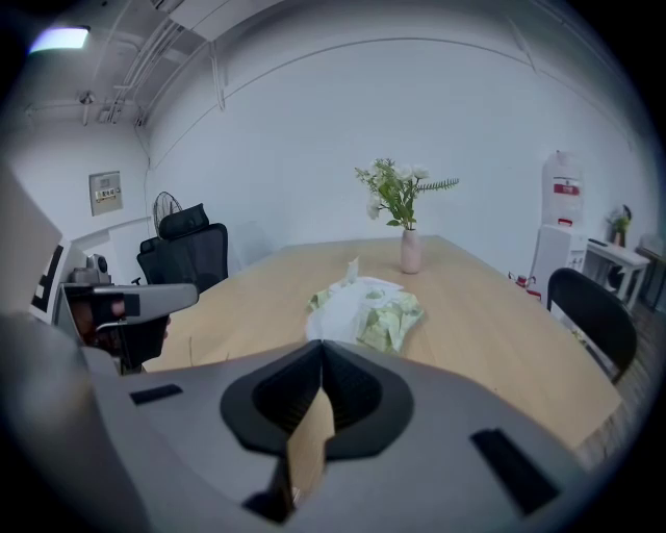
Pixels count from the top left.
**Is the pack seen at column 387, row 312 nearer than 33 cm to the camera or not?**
Yes

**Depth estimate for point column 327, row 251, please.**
It's roughly 77.9 cm from the lens.

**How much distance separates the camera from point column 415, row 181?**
Roughly 28.2 cm.

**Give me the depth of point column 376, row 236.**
Its depth is about 91.6 cm.

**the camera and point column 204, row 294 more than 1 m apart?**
No

